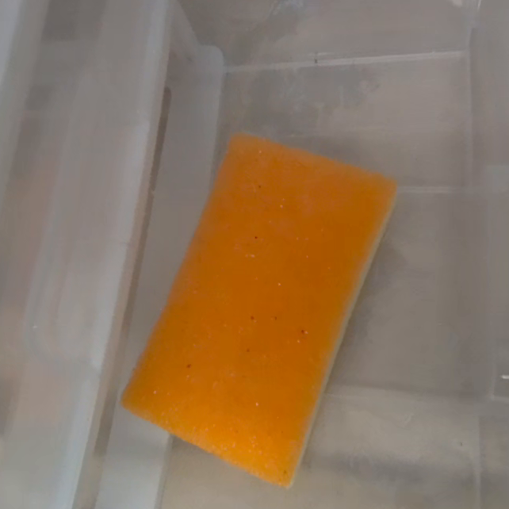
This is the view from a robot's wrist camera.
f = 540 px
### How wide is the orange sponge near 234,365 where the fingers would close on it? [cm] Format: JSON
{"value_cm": 7.0}

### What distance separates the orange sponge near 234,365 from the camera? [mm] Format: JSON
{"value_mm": 204}

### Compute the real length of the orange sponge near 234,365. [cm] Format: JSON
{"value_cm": 11.6}

